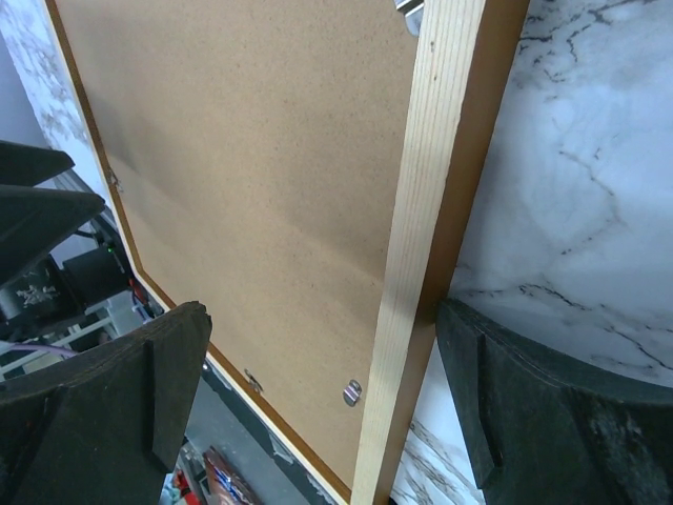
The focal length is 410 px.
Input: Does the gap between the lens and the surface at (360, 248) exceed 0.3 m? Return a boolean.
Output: False
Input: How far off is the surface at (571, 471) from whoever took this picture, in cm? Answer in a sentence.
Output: Looking through the camera, the surface at (571, 471) is about 6.6 cm away.
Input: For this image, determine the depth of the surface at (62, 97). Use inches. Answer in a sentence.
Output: The camera is separated from the surface at (62, 97) by 16.8 in.
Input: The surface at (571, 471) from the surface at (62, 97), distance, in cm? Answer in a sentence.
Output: From the surface at (571, 471) to the surface at (62, 97) it is 52.5 cm.
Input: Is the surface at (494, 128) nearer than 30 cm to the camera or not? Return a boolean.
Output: True
